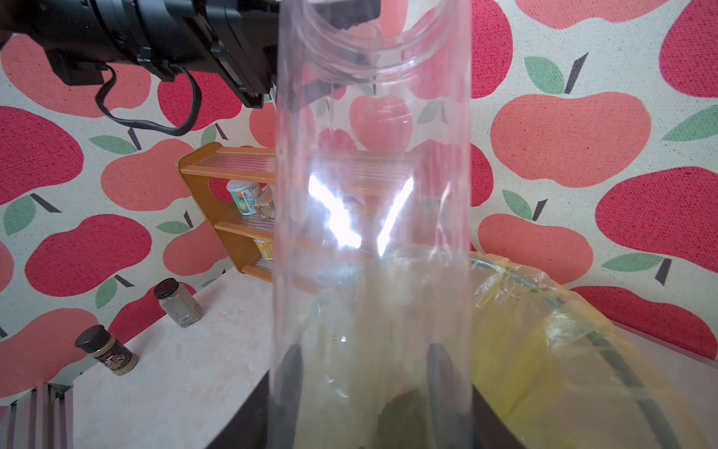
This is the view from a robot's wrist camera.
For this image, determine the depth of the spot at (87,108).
471 millimeters
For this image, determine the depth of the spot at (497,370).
238 millimeters
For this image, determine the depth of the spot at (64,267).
503 millimeters
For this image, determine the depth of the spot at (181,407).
441 millimeters
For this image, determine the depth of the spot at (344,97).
79 millimeters
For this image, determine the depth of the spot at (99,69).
177 millimeters
